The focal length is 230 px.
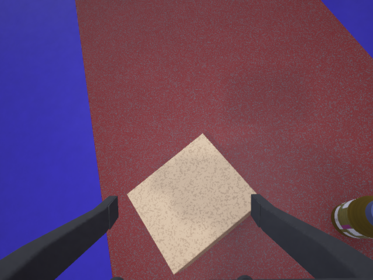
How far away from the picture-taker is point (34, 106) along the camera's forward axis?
1723 millimetres

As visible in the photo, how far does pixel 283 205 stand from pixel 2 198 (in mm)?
1761

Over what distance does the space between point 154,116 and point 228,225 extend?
24.9 centimetres

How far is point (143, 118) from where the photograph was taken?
17.87 inches

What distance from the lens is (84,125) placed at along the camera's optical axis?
1.54 metres

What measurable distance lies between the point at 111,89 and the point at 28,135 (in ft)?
4.83

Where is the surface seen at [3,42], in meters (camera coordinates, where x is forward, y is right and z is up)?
(2.139, -1.679, 0.892)

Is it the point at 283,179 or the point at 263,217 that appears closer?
the point at 263,217

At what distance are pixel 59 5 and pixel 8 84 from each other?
0.86m

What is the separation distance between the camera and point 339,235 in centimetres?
30.7

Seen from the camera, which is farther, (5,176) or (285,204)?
(5,176)

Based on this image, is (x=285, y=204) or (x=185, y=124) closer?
(x=285, y=204)

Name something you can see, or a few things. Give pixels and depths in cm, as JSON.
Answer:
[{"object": "bottle", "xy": [354, 218], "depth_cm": 24.9}, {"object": "box", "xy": [191, 202], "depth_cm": 30.6}]

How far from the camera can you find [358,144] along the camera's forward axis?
13.43 inches

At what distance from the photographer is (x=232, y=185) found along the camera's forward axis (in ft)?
0.99

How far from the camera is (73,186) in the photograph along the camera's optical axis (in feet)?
4.54

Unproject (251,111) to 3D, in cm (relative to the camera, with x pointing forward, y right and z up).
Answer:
(40.3, 11.2, 4.9)

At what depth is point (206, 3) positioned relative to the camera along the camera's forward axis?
0.53m
